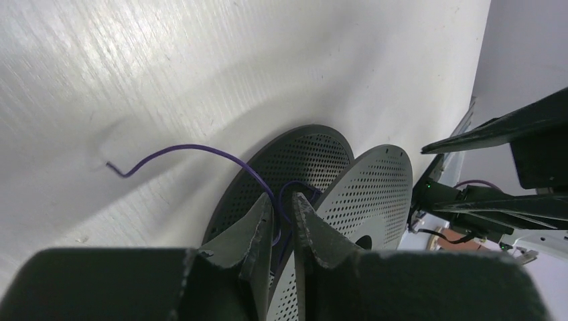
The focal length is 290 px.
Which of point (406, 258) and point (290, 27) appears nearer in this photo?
point (406, 258)

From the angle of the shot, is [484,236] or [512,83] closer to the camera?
[484,236]

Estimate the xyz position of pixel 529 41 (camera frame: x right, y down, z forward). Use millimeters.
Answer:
(466, -238, 554)

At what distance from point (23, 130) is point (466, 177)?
0.931m

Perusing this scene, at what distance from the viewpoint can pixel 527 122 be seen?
0.629 feet

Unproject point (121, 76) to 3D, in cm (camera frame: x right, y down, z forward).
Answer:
(-7.2, -3.8, 12.4)

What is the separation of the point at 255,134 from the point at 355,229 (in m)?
0.093

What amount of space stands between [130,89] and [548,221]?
26.8cm

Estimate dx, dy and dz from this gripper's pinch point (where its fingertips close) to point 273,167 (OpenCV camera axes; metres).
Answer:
(-0.009, -0.016, 0.062)

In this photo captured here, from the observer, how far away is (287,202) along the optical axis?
0.765 ft

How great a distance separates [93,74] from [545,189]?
0.952 feet

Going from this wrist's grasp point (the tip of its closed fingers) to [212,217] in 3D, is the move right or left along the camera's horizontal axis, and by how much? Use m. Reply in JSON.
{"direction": "left", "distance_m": 0.047}

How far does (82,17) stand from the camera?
10.8cm

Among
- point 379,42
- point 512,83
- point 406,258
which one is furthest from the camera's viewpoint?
point 512,83

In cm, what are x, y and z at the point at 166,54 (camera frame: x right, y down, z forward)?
(-5.7, -5.1, 13.5)

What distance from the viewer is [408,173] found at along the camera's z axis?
244mm

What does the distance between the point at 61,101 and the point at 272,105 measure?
0.380 ft

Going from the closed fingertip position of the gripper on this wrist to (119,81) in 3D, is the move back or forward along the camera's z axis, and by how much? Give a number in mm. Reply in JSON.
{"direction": "back", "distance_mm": 25}

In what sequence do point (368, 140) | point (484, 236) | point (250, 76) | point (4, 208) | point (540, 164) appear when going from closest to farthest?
point (4, 208)
point (250, 76)
point (540, 164)
point (368, 140)
point (484, 236)

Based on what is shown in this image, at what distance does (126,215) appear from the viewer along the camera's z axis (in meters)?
0.145

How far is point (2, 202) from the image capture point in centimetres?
10.8

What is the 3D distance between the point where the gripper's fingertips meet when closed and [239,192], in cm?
5.5

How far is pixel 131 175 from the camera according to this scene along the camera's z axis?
141 millimetres

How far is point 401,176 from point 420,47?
200 mm

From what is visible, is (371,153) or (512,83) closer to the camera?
(371,153)

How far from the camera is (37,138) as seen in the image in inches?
4.31

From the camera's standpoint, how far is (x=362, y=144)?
316mm
